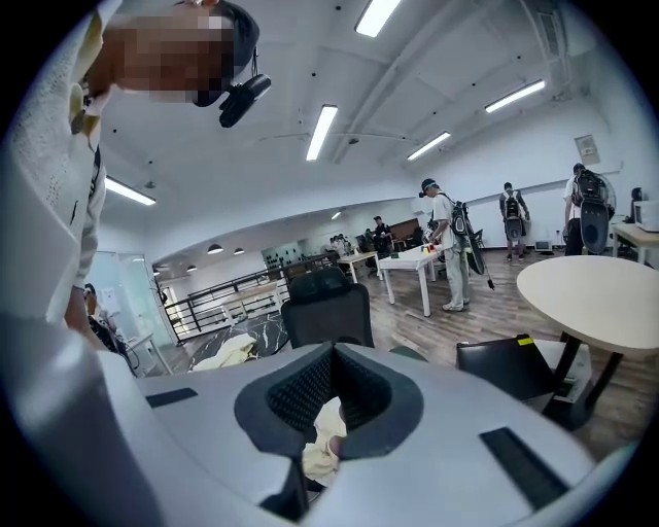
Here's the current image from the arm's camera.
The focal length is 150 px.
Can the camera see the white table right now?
Yep.
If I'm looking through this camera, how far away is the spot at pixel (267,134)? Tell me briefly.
Around 8.5 feet.
